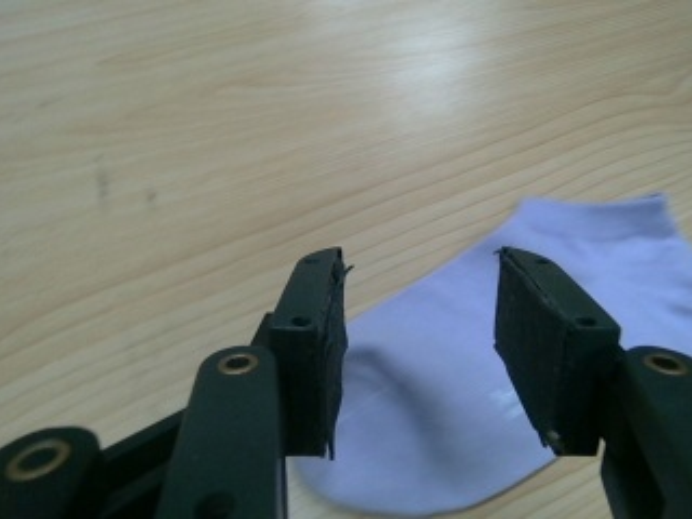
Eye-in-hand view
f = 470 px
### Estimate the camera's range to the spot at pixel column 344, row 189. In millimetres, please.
226 millimetres.

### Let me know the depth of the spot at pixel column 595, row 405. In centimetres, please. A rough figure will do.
7 centimetres.

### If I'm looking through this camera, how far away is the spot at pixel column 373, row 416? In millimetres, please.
160 millimetres.

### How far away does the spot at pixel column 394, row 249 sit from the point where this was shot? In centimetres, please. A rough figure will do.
21 centimetres.

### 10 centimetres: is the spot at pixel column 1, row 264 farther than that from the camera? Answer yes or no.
Yes.

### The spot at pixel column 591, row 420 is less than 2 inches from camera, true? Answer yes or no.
No.

